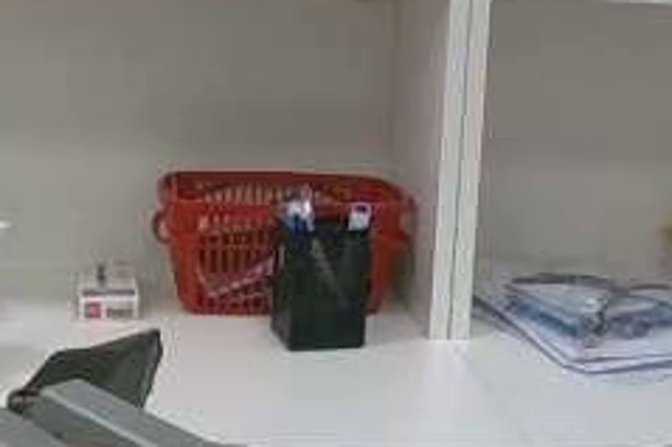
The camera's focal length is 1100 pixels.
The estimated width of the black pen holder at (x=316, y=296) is 0.084 meters.
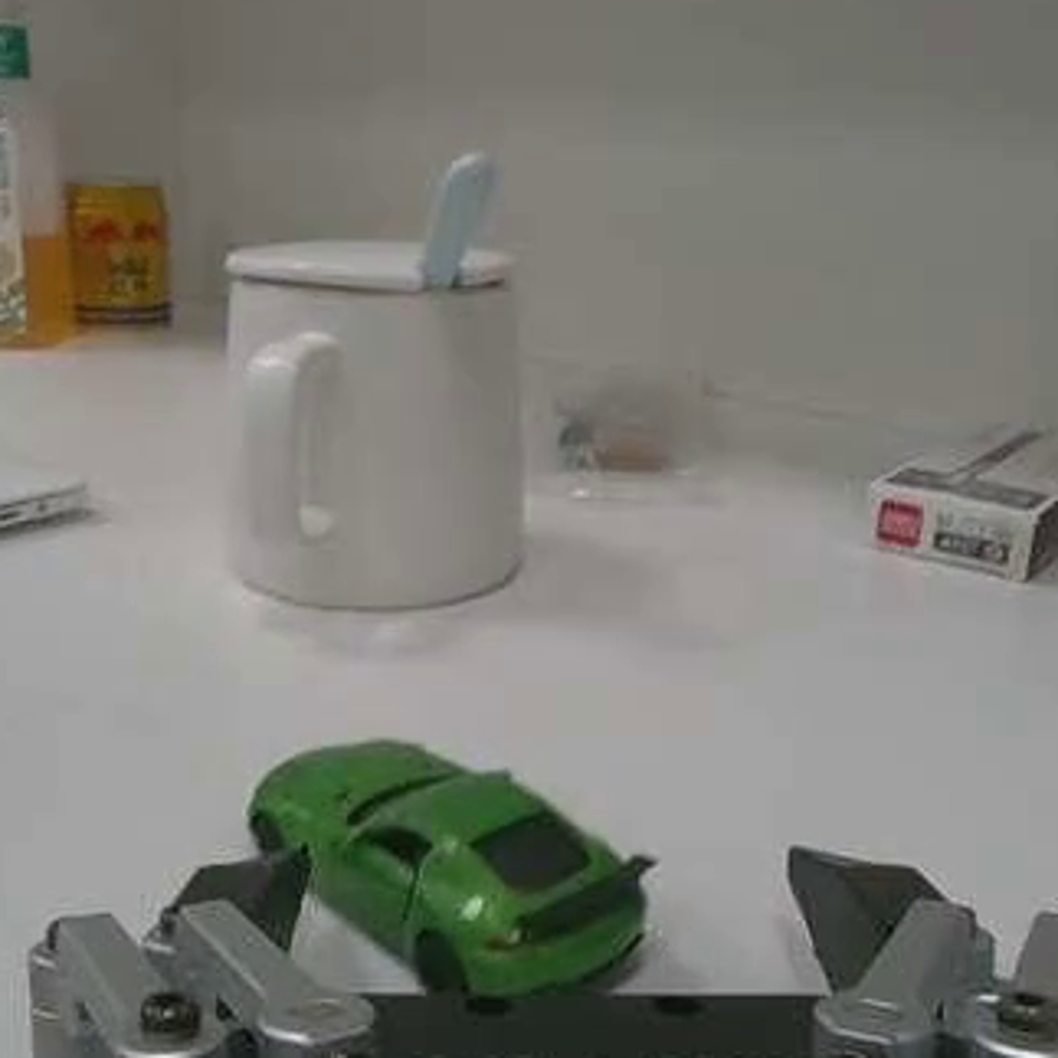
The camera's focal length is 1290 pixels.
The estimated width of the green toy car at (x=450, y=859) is 0.035 meters.
